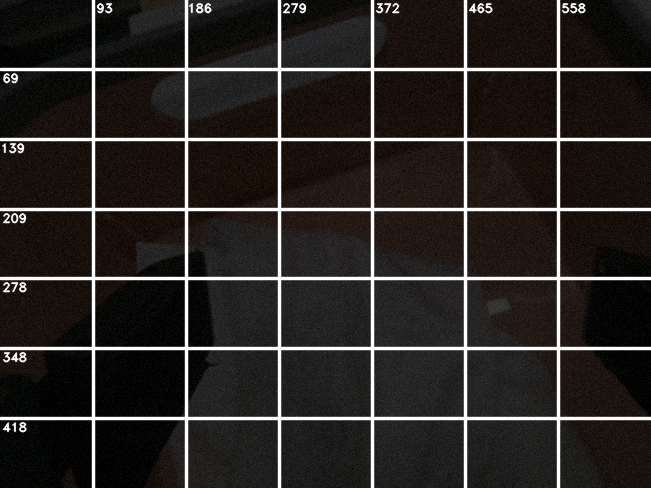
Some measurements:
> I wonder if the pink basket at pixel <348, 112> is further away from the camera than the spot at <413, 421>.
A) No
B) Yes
B) Yes
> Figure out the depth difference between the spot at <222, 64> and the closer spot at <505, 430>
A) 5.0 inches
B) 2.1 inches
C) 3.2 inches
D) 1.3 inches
A) 5.0 inches
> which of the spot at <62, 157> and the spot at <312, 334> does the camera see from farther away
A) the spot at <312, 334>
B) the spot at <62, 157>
B) the spot at <62, 157>
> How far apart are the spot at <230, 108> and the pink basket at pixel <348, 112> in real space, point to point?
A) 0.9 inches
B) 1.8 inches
B) 1.8 inches
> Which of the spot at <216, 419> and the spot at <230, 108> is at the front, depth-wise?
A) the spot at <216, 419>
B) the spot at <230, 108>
A) the spot at <216, 419>
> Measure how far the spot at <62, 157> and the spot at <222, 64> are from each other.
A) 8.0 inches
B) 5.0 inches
B) 5.0 inches
